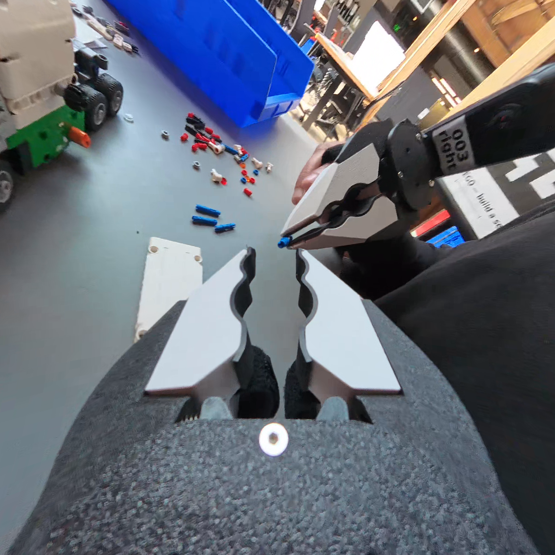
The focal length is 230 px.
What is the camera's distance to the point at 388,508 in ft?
0.13

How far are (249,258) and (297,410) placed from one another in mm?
130

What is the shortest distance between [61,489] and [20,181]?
193 millimetres

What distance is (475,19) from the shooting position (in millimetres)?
4260

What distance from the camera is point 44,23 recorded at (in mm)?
112

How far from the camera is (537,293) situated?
0.583 feet

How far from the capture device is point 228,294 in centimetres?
9.6

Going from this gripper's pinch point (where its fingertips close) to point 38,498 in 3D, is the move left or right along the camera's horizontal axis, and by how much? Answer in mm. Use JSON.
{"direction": "left", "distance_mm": 99}

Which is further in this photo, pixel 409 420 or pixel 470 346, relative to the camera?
pixel 470 346

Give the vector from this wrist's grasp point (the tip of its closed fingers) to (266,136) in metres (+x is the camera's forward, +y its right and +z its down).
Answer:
(0.250, -0.019, -0.230)

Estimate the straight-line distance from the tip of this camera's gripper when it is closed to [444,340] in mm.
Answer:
186

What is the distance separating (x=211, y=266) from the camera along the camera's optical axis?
205 millimetres

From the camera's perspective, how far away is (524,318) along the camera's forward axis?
0.580 ft

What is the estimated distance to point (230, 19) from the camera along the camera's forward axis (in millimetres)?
279

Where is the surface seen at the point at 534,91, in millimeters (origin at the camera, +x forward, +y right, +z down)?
(129, 143, -103)

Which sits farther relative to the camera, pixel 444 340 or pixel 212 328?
pixel 444 340

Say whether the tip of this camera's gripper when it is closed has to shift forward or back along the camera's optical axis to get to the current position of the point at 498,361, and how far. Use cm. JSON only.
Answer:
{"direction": "forward", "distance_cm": 2.6}

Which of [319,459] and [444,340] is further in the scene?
[444,340]

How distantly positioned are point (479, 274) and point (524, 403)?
116mm

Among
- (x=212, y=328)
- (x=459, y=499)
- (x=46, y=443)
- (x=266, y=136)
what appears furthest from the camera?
(x=266, y=136)

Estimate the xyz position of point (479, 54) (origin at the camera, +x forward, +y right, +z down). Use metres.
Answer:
(4.446, 3.855, -4.263)

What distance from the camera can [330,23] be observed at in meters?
3.03

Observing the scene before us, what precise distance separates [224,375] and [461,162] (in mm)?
232

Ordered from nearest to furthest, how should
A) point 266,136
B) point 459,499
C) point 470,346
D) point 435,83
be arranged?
1. point 459,499
2. point 470,346
3. point 266,136
4. point 435,83

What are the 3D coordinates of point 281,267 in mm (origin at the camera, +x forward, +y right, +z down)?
(257, 4, -11)

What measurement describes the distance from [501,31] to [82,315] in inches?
285.84

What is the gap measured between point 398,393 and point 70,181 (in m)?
0.23
